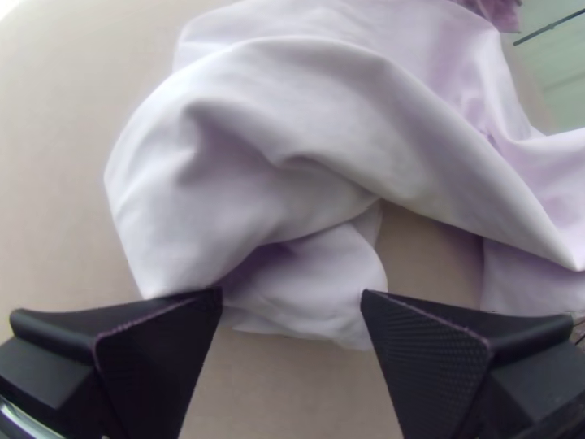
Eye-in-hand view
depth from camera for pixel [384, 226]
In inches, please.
Maybe 7.4 inches.
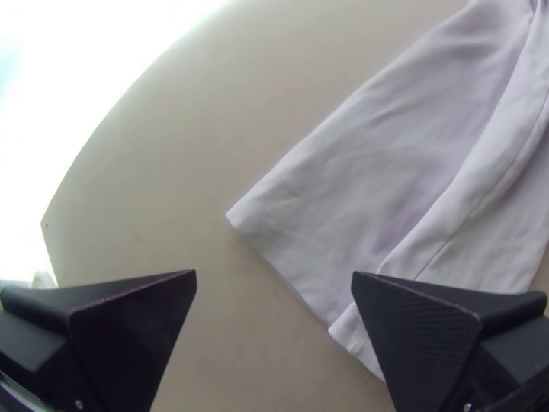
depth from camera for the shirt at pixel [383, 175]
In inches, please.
Maybe 7.7 inches.
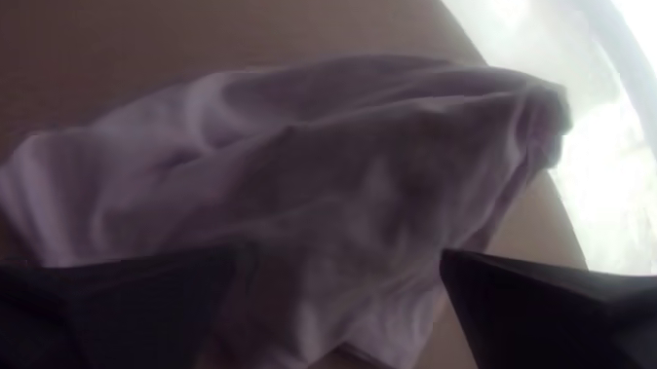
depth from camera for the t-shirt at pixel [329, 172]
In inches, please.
Maybe 6.3 inches.
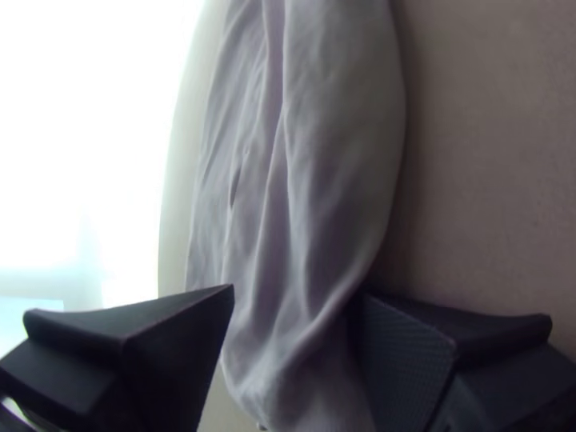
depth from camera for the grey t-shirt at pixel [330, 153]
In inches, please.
Maybe 3.7 inches.
